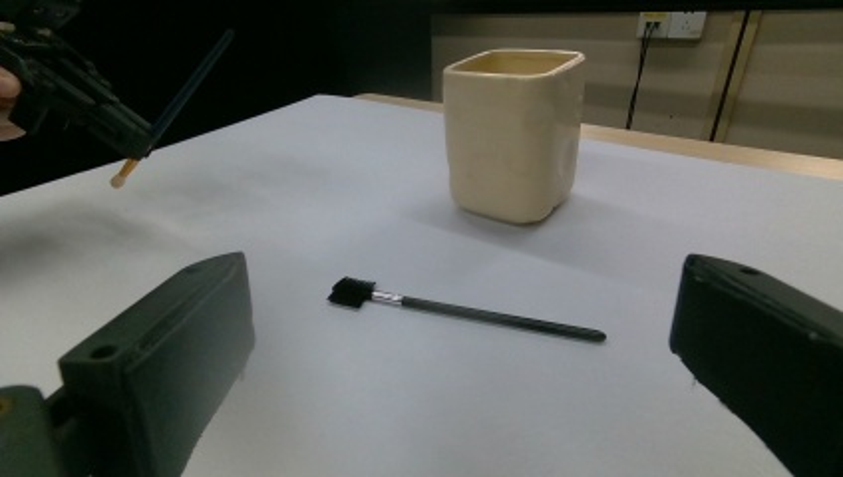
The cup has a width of 9.7 centimetres.
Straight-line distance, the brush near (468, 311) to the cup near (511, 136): 11.8 centimetres.
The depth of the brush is 25.0 centimetres.
